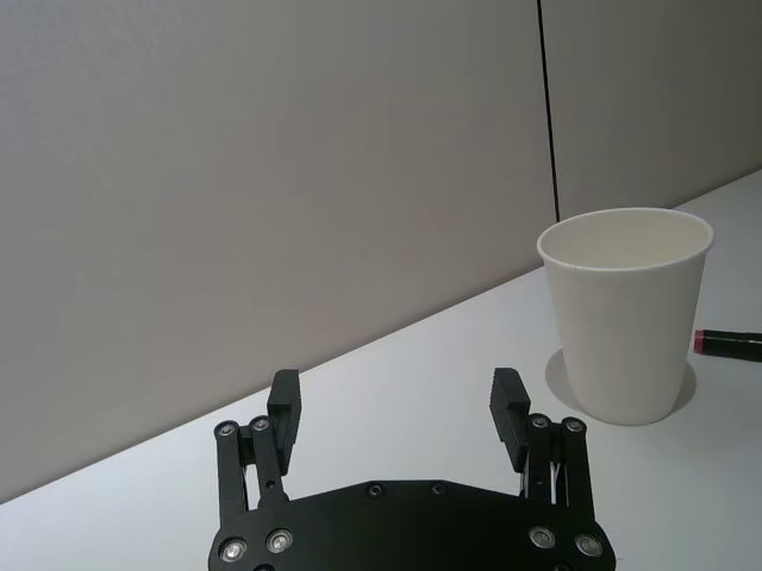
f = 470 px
Query: Estimate the distance between the camera and the white paper cup. Answer in cm.
Result: 24
Query: Compute the real length of the white paper cup. Answer in cm.
Result: 13
Query: Quick check: width of the white paper cup? Answer in cm.
Result: 8
